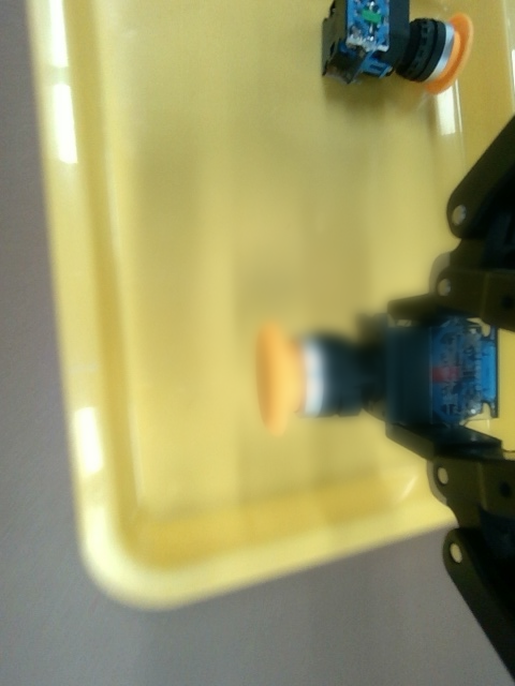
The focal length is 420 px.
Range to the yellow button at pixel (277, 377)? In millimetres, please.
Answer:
Approx. 140 mm.
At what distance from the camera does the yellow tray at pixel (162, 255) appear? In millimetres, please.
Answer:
Approx. 204 mm.
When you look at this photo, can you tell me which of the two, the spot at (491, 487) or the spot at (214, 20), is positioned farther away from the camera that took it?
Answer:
The spot at (214, 20).
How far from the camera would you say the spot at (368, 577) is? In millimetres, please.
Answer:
Approx. 238 mm.
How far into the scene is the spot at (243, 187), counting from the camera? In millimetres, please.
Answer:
Approx. 218 mm.
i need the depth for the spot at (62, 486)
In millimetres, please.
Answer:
Approx. 187 mm.
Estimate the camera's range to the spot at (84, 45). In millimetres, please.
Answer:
Approx. 193 mm.
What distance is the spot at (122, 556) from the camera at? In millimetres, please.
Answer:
Approx. 171 mm.
